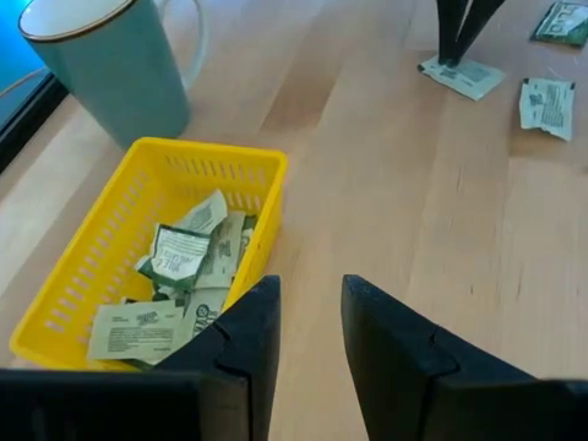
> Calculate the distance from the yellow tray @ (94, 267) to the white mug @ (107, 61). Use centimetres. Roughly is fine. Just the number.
14
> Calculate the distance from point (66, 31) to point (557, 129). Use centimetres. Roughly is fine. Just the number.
34
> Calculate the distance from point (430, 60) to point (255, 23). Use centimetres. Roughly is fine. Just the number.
19
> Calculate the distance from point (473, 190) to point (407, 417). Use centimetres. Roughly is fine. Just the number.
24
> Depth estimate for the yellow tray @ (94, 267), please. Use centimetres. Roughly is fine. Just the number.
24
